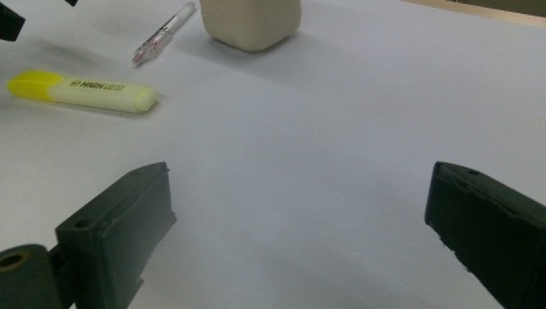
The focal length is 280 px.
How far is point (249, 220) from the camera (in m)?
0.145
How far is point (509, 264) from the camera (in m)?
0.064
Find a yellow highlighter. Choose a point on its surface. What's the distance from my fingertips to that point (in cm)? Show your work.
Where the fingertips would meet: pixel (294, 170), depth ≈ 11.2 cm
Yellow highlighter: pixel (36, 85), depth ≈ 21.2 cm
Forward = object depth - fingertip depth = 21.2 - 11.2 = 10.0 cm
Right of the fingertips ≈ -18.9 cm
Down from the fingertips ≈ -5.9 cm
Total distance = √(forward² + right² + down²) = √(10.0² + (-18.9)² + (-5.9)²) = 22.2 cm
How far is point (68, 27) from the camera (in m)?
0.320
